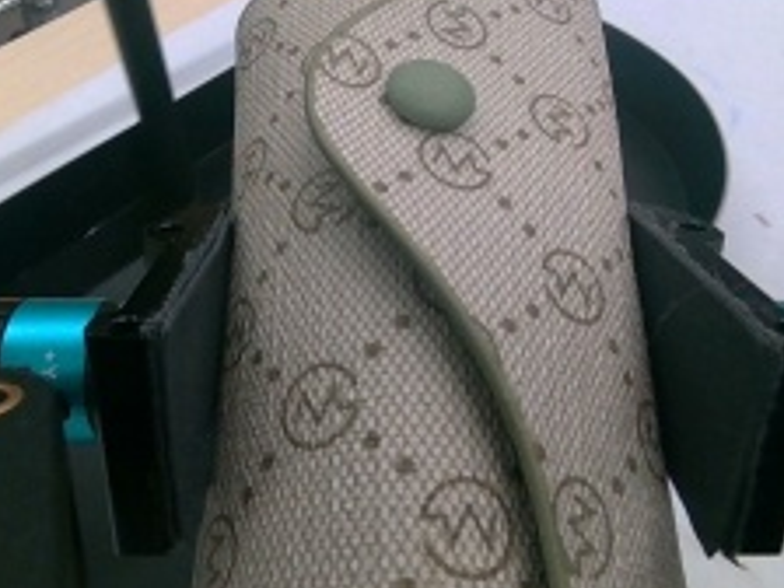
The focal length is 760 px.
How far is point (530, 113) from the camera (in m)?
0.10
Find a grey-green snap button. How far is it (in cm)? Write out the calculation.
Pixel: (425, 92)
Edges: (386, 96), (474, 96)
Size in pixels = 474 - 386 = 88 px
Physical size ~ 1.1 cm
Depth = focal length * physical size / size in pixels = 760 * 1.1 / 88 = 9.5 cm
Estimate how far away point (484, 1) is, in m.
0.11
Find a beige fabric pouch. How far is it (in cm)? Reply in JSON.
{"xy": [435, 537], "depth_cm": 7.4}
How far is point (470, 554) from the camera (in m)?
0.07
